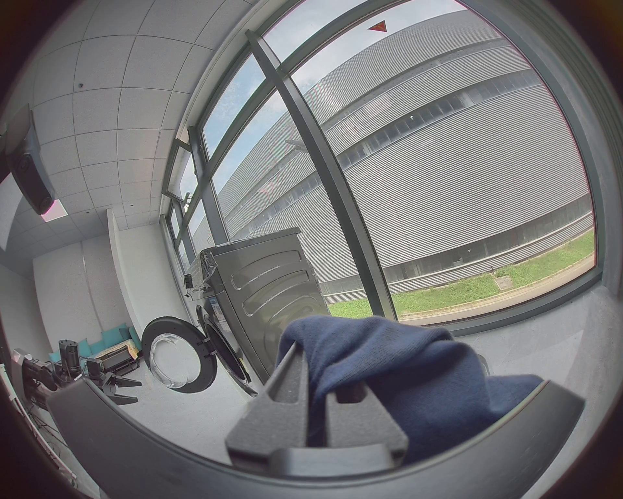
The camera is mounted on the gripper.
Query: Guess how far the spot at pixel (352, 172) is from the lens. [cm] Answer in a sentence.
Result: The depth of the spot at pixel (352, 172) is 87.1 centimeters.
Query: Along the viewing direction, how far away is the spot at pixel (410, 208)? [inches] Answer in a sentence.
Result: The camera is separated from the spot at pixel (410, 208) by 30.0 inches.
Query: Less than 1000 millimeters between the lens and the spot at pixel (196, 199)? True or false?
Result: false
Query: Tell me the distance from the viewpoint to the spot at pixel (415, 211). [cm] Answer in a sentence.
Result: The distance from the camera to the spot at pixel (415, 211) is 75.2 centimeters.
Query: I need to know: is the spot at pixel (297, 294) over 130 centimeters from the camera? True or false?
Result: false
